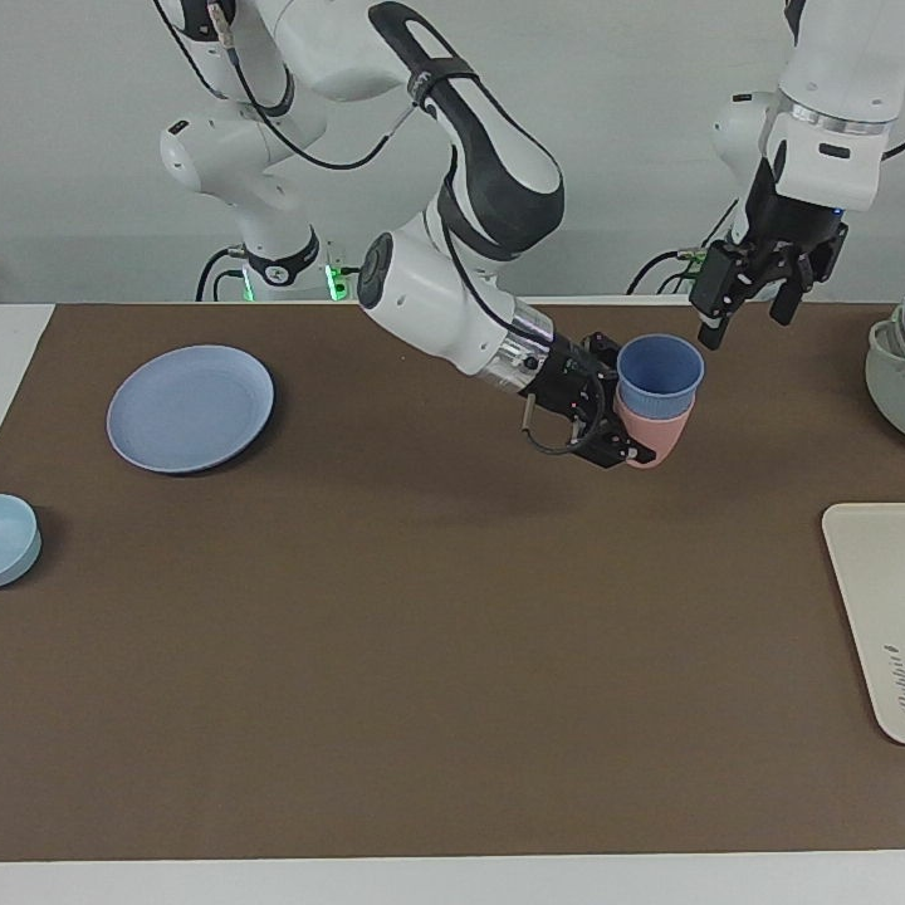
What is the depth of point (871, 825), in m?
0.801
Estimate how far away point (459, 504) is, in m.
1.023
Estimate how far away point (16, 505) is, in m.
0.967
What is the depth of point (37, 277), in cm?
193.8
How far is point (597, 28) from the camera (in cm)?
150.7
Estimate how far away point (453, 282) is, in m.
0.679
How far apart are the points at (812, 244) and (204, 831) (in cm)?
80.4
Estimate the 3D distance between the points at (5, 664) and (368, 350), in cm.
61.3
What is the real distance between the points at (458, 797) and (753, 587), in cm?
43.3
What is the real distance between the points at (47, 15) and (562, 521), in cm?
137.8
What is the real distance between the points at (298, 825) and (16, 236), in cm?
169.6
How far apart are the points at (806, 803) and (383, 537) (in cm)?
57.4
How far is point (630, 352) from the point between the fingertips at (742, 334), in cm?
11.8
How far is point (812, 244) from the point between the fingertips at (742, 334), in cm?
12.4
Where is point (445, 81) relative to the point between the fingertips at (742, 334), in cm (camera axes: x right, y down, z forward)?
-26.9, -21.6, -3.8
